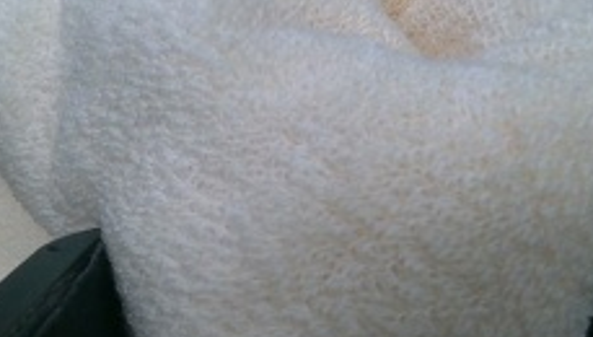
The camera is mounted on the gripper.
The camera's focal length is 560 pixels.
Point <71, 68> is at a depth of 98 millimeters.
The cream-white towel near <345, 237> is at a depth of 73 millimeters.
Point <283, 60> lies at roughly 82 millimeters from the camera.
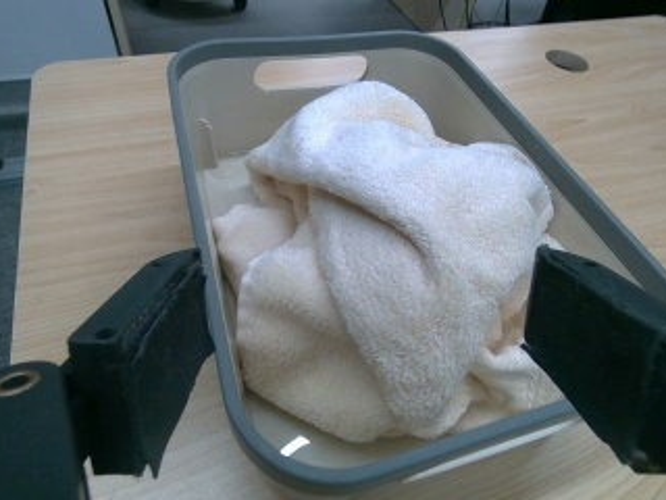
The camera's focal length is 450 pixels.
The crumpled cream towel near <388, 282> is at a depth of 170 millimeters.
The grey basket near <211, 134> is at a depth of 313 millimeters.
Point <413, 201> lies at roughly 173 millimeters from the camera.
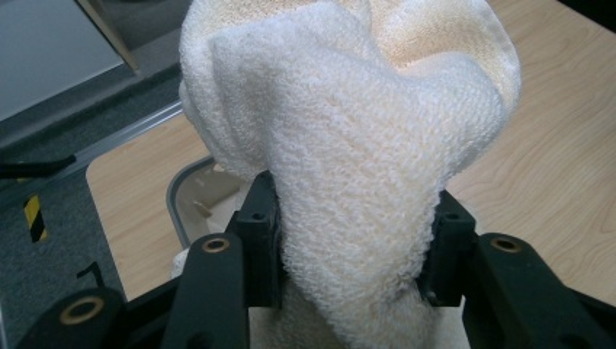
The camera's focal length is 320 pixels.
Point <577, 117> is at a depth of 433 millimeters.
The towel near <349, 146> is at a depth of 74 millimeters.
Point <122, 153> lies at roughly 462 millimeters from the camera.
